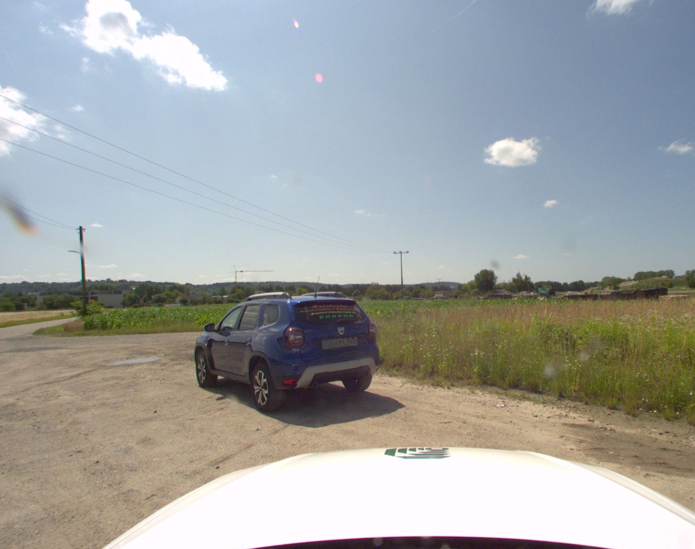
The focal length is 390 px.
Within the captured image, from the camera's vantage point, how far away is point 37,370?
10.9m

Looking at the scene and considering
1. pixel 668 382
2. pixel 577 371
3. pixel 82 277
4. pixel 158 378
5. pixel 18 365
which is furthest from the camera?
pixel 82 277

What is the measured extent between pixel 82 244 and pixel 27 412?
1460 inches

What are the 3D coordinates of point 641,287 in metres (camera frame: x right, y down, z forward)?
(41.89, 1.77, 49.75)

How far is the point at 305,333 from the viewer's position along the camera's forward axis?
17.9ft

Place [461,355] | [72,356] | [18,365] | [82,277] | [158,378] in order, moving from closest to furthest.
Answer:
[461,355]
[158,378]
[18,365]
[72,356]
[82,277]

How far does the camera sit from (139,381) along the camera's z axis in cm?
869

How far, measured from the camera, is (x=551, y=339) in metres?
7.78

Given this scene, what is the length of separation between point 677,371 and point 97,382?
35.1 ft

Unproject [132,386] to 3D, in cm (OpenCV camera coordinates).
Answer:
(-400, 215, 816)

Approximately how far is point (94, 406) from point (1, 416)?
1056 millimetres

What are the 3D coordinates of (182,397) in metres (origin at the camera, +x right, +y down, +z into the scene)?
(-2.69, 2.05, 7.00)

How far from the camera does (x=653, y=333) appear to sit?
621 centimetres

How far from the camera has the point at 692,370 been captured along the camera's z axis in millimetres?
4809

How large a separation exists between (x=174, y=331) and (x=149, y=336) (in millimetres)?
1559

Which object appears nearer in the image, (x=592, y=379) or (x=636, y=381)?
(x=636, y=381)

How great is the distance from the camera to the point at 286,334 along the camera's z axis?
215 inches

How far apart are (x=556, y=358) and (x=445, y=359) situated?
206 cm

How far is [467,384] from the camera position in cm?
655

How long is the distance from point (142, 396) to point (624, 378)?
25.7ft

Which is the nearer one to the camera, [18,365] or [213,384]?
[213,384]

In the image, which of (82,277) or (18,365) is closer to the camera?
(18,365)

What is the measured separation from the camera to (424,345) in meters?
8.26
